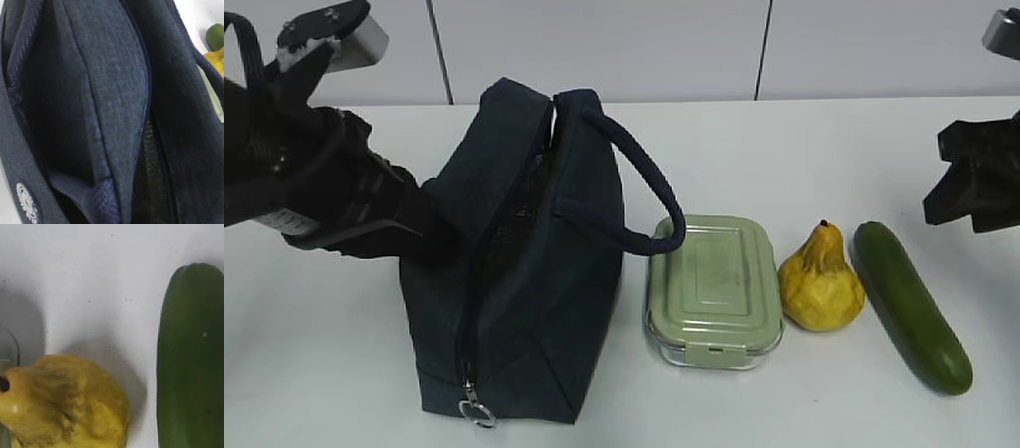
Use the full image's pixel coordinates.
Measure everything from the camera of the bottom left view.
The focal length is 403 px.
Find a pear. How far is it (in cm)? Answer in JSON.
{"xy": [62, 418], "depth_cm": 19.8}
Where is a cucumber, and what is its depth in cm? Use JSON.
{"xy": [198, 418], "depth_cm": 20.1}
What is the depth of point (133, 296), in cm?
25.4
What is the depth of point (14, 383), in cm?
18.0
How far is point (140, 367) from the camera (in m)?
0.254
